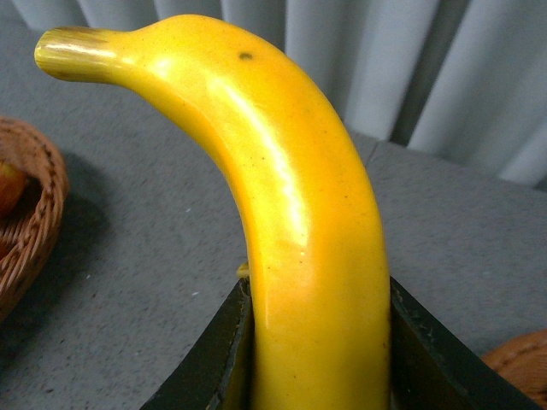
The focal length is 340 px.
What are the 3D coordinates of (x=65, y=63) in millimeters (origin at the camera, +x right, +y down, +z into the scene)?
(-65, -45, 104)

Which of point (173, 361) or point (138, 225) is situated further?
point (138, 225)

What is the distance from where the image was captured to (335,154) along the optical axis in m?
0.080

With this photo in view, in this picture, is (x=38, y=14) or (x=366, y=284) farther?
(x=38, y=14)

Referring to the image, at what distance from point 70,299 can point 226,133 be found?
0.298 meters

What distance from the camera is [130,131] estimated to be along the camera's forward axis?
432 millimetres

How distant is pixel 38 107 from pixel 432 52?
496mm

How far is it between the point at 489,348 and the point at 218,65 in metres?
0.309

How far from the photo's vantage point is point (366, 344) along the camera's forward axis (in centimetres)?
7.4

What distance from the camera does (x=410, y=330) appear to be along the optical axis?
0.073 m

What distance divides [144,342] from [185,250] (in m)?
0.090

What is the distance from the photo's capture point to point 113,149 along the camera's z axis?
41.4 cm

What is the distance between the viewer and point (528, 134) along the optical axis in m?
0.369

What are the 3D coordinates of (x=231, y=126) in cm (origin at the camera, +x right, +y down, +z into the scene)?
(-1.0, -2.0, 8.2)

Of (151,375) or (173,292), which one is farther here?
(173,292)

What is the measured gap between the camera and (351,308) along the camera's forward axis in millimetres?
73

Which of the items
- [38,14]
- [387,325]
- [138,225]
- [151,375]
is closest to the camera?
[387,325]

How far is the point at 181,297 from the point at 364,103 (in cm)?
31.5

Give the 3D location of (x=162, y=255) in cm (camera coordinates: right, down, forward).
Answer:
(-10.9, 4.6, 33.1)

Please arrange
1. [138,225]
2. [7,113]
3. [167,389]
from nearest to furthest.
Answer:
[167,389], [138,225], [7,113]

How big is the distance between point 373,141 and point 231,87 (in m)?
0.373

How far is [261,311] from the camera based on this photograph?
3.04 inches

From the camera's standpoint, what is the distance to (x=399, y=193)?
379 mm
